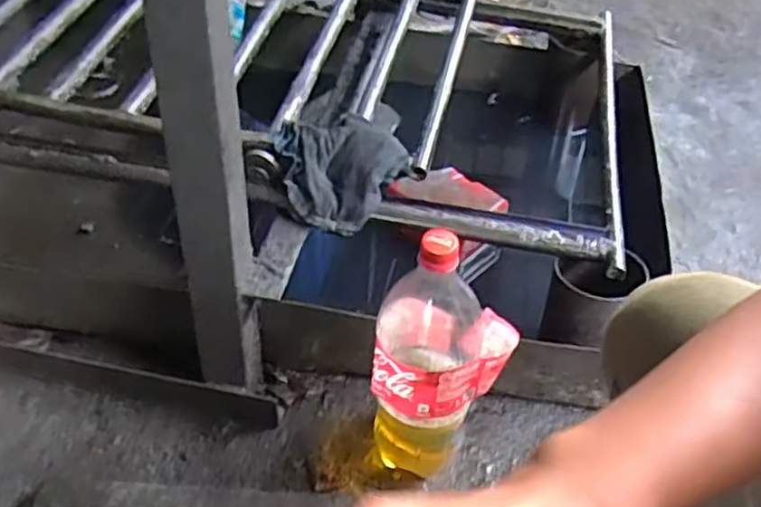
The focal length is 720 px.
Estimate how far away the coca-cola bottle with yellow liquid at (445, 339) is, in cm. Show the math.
Edge pixels: (445, 229), (420, 479)
Actual span ≈ 23.6 cm
Span in pixels = √((445 − 420)² + (479 − 229)²) = 251 px
Distance from the camera = focal length × actual span ÷ span in pixels = 720 × 23.6 ÷ 251 = 67.7 cm
